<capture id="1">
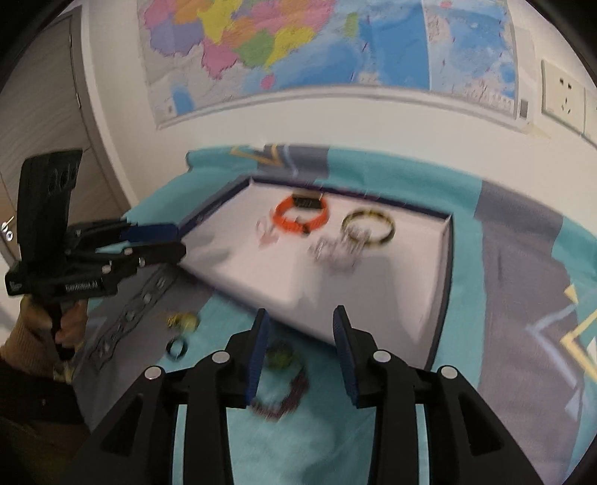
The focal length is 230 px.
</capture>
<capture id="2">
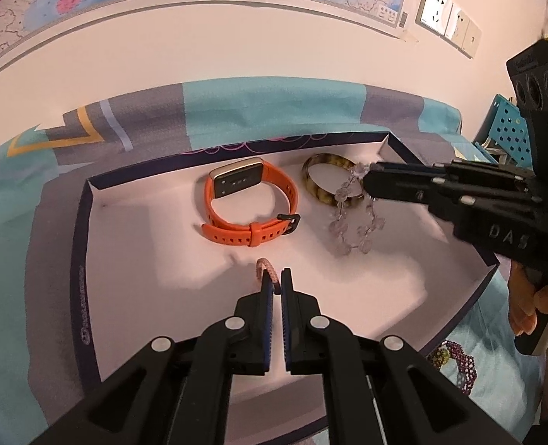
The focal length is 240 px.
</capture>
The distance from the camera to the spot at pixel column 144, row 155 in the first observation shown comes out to 75.0 cm.
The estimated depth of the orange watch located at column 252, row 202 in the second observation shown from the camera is 17.8 cm.
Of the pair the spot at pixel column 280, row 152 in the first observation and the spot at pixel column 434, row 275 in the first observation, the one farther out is the spot at pixel column 280, row 152 in the first observation.
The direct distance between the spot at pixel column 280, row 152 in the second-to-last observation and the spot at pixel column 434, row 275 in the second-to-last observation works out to 34.6 cm.
